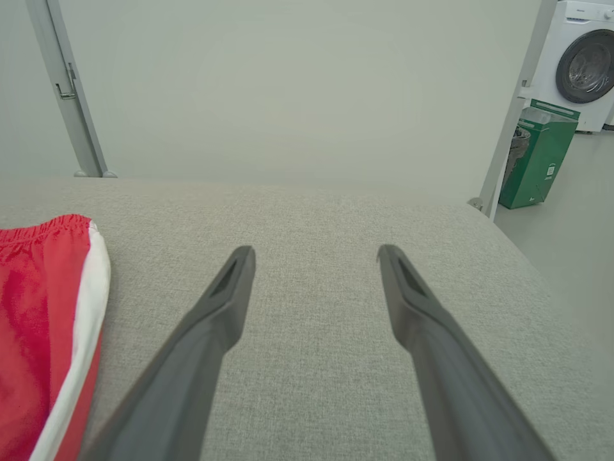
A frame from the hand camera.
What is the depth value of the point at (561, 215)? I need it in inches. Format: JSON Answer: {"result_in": 49.5}
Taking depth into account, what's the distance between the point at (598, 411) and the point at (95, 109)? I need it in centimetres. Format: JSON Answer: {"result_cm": 90.0}
